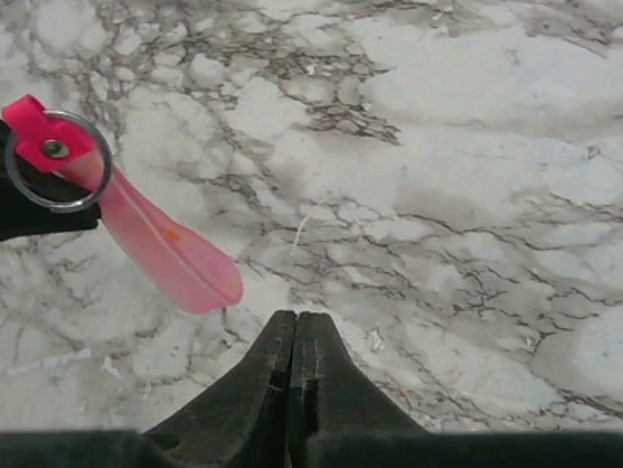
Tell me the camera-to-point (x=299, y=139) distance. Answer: ~37.9cm
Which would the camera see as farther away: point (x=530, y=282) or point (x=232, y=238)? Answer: point (x=232, y=238)
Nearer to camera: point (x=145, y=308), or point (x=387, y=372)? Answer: point (x=387, y=372)
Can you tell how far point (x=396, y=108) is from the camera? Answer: ~36.3cm
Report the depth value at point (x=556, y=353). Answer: ~26.8cm
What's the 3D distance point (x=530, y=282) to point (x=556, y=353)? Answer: ~3.6cm
